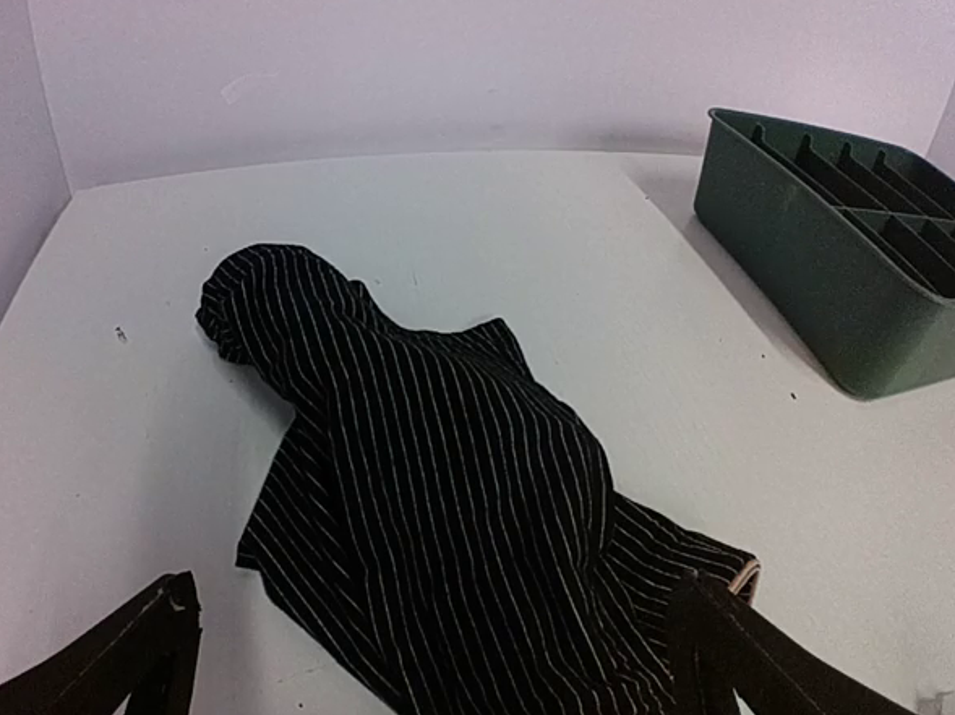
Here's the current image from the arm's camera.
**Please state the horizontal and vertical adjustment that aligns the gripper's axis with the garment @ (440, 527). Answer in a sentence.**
To line the gripper up with the garment @ (440, 527) in its own frame, it should move 0.2 centimetres right and 4.8 centimetres down.

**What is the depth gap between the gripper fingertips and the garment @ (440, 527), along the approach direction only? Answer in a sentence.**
Only counting the approach direction, the garment @ (440, 527) is forward of the fingertip plane by 7.0 centimetres.

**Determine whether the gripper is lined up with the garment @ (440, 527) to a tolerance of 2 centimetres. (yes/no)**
No

